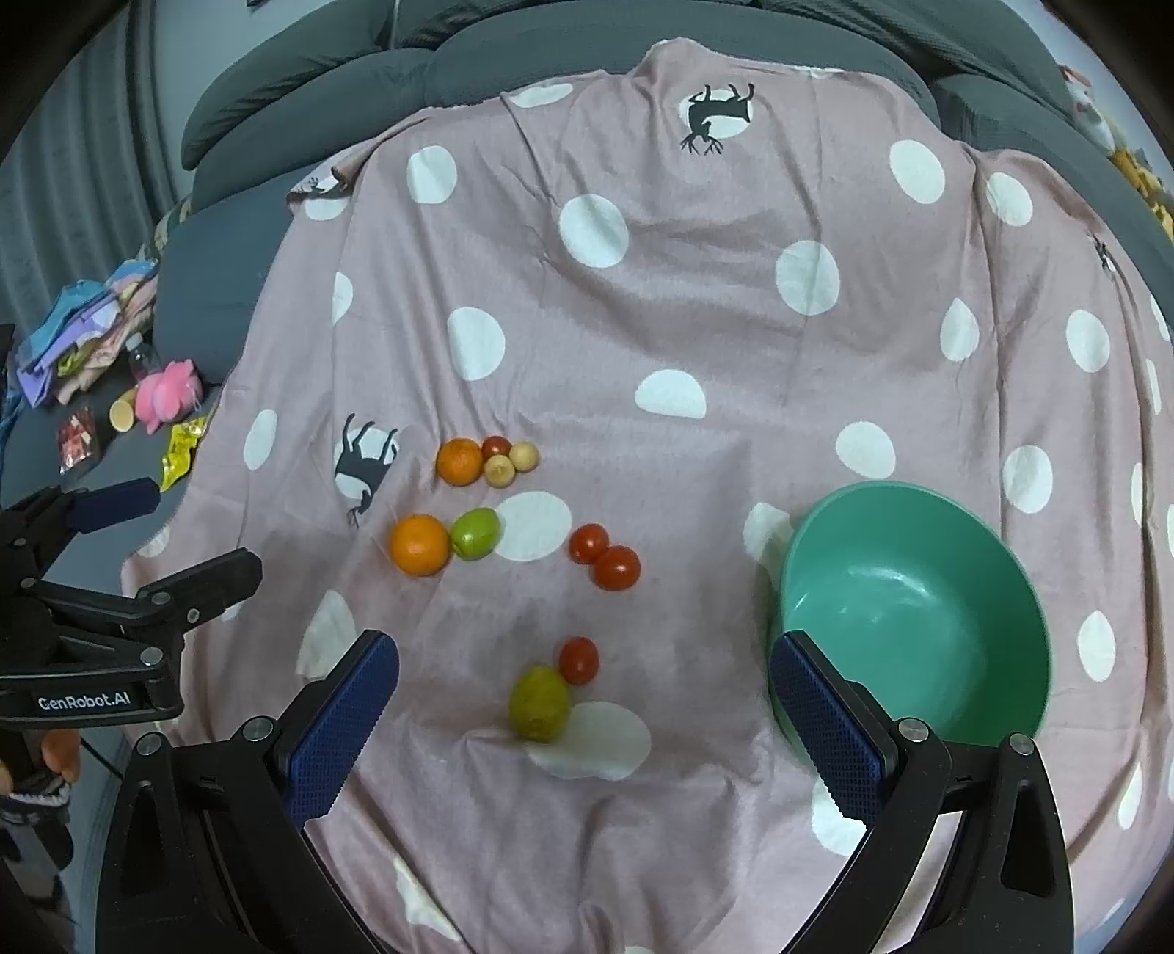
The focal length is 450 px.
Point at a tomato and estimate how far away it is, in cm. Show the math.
Position in the image: (588, 541)
Endpoints: (571, 559), (603, 527)
Size in the image = √((603 − 571)² + (559 − 527)²) = 45 px
Actual size ≈ 3.1 cm
Depth = focal length × actual size / size in the image = 450 × 3.1 / 45 = 31.0 cm
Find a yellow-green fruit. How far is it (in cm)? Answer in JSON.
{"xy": [540, 700], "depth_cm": 22.5}
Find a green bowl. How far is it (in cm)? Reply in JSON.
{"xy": [907, 591], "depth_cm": 27.3}
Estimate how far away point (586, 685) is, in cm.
25.9
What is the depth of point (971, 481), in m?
0.334
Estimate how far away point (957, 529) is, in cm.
23.9
